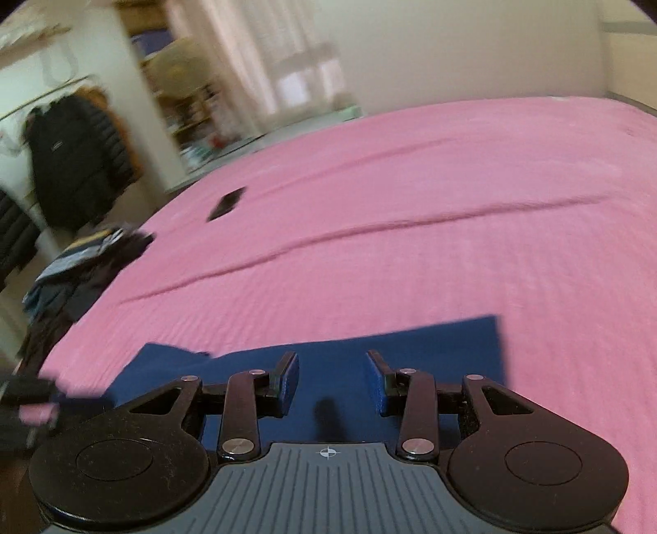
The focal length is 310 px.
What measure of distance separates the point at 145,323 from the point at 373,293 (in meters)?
0.362

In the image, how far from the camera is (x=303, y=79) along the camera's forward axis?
5.407 ft

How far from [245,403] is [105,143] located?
4.780 feet

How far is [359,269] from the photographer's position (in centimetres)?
32.4

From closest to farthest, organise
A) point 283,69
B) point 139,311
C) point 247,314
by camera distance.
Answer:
point 247,314 < point 139,311 < point 283,69

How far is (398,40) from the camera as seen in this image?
889mm

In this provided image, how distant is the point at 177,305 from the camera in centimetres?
42.0

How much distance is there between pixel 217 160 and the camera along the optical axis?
184.5 cm

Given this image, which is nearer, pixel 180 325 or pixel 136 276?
pixel 180 325

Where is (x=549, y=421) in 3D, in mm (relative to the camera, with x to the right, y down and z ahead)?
(56, 35, 56)

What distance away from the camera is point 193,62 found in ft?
4.536

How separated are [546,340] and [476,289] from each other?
8.0 centimetres

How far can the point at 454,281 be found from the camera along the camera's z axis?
10.14 inches

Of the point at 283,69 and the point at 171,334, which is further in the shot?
the point at 283,69

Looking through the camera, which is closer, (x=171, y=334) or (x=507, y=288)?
(x=507, y=288)

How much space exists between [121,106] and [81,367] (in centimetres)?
176.7

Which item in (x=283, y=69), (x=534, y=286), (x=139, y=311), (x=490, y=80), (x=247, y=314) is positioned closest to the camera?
(x=534, y=286)

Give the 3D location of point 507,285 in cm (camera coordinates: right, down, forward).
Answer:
(15.0, 0.1, 22.7)

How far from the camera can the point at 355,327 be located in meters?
0.260

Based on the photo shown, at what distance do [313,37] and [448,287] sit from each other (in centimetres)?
194.1

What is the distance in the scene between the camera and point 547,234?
249mm

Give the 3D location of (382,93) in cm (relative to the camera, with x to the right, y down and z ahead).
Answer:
(21.8, -78.7, 106.8)

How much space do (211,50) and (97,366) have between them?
2040 mm
